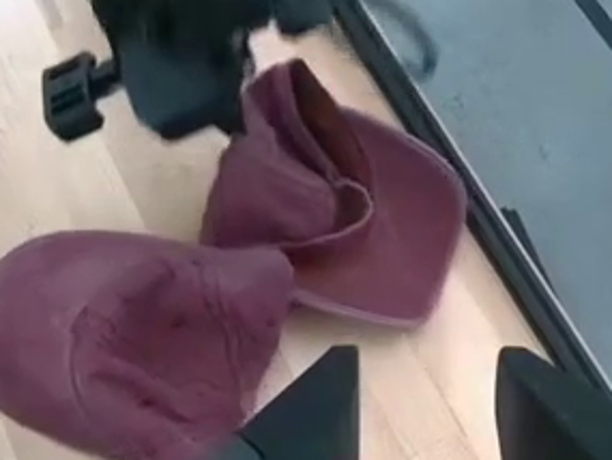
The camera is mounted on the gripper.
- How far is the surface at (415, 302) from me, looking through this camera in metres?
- ~0.539 m
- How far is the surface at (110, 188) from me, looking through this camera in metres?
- ~0.553 m
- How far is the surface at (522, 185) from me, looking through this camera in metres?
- ~1.637 m
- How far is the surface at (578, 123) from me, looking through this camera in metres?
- ~1.751 m
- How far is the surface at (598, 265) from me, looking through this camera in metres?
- ~1.573 m
